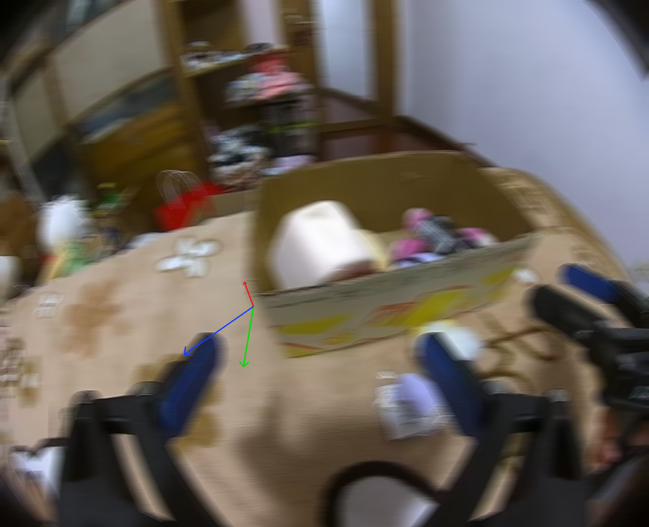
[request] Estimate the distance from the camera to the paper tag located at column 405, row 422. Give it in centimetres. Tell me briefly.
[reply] 17 cm or so.
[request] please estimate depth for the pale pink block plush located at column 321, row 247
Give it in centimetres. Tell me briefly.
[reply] Depth: 14 cm.
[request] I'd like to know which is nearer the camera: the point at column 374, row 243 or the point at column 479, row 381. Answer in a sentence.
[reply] That's the point at column 479, row 381.
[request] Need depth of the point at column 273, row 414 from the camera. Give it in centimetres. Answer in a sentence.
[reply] It's 19 cm away.
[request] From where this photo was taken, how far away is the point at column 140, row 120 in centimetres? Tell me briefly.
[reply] 85 cm from the camera.
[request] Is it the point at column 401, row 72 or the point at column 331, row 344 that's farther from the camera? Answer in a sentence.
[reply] It would be the point at column 401, row 72.
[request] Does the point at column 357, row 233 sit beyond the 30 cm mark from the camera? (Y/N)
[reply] N
